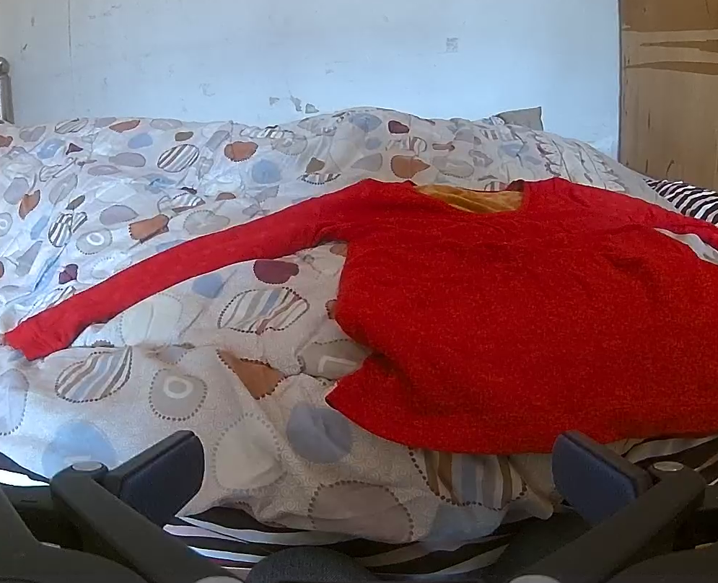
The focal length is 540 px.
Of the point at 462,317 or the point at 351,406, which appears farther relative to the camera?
the point at 462,317

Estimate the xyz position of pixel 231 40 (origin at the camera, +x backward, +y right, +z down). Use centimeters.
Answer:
(-166.1, -43.5, -85.4)

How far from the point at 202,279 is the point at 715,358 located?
47.0cm

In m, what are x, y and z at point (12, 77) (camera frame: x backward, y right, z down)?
(-1.687, -1.369, -0.848)

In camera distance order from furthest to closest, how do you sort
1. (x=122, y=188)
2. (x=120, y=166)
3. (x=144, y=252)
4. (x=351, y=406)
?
(x=120, y=166), (x=122, y=188), (x=144, y=252), (x=351, y=406)

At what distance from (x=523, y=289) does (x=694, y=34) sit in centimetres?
125.2

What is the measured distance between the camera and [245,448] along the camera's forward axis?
1.177ft

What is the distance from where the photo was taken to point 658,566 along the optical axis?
58 millimetres

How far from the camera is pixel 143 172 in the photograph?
34.70 inches

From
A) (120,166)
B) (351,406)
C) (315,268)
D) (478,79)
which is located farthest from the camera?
(478,79)

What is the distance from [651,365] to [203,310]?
1.281 feet

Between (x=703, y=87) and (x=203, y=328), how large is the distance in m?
1.376

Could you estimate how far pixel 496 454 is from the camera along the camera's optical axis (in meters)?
0.331

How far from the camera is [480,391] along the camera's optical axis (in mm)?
333

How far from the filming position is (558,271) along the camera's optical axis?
1.514 ft

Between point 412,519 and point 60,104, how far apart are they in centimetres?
201.9

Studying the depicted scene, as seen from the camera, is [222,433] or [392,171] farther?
[392,171]

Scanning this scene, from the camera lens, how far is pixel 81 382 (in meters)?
0.419

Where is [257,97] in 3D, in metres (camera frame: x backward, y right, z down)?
(-1.735, -0.348, -0.659)

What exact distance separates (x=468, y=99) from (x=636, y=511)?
71.21 inches

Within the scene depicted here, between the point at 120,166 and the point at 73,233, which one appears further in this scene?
the point at 120,166

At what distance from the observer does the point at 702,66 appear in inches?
44.66

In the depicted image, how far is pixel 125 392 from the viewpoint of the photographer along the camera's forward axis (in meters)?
0.401
